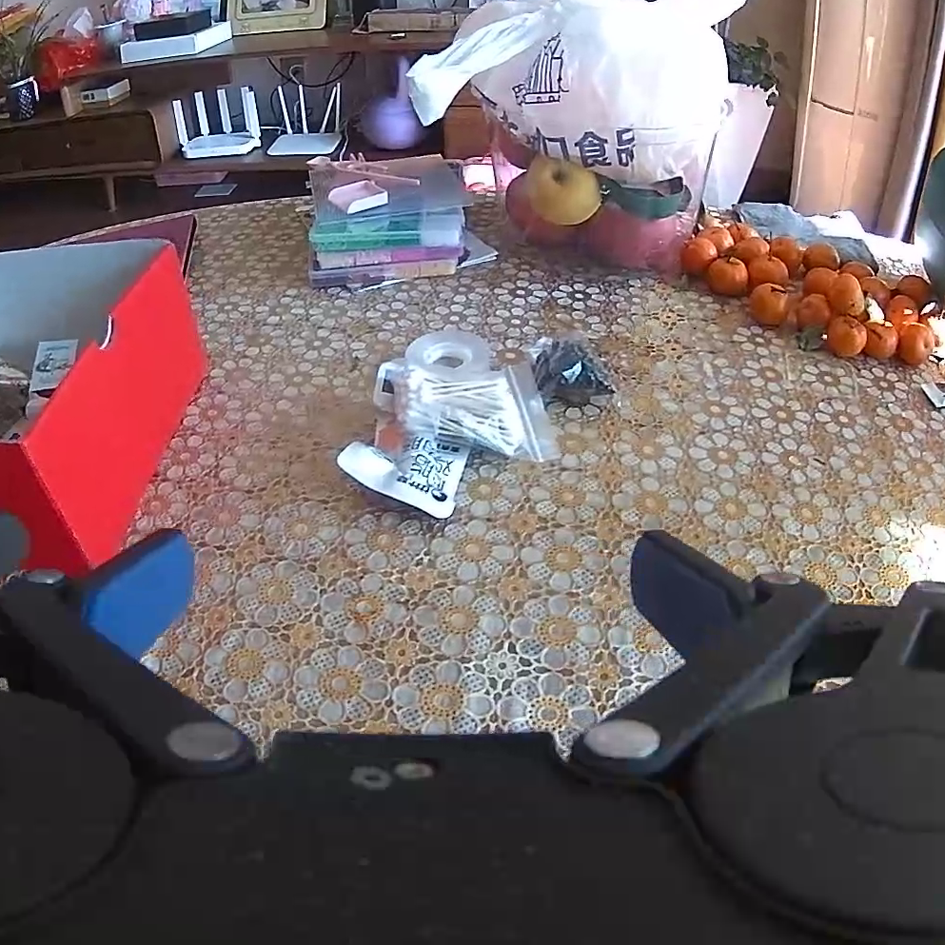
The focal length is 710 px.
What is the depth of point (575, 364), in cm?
46.1
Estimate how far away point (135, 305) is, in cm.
41.5
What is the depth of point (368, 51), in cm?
165.3
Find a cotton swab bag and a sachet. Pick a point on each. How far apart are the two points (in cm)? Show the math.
Cotton swab bag: at (480, 407), depth ≈ 42.9 cm
Sachet: at (418, 474), depth ≈ 40.1 cm
Gap across the image ≈ 5.2 cm
Depth gap = 42.9 − 40.1 = 2.8 cm
Total distance = √(gap across the image² + depth gap²) = √(5.2² + 2.8²) = 5.9 cm
